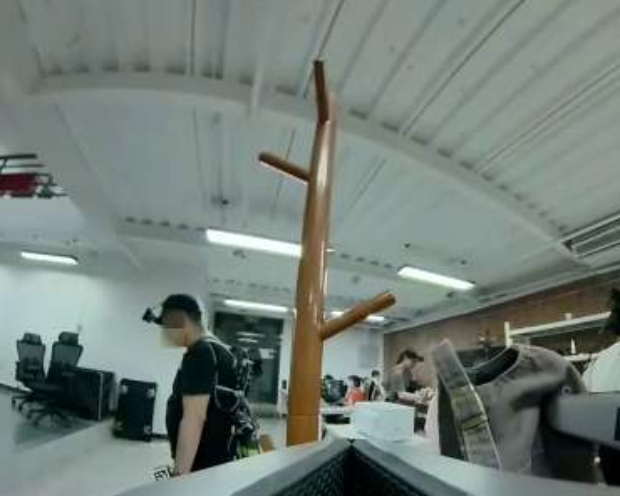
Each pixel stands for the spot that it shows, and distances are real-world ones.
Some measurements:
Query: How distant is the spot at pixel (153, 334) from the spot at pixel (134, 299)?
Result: About 2.1 ft, straight-line.
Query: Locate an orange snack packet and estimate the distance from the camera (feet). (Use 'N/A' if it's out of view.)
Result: N/A
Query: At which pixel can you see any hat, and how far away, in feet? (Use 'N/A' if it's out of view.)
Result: (521, 404), 0.4 ft
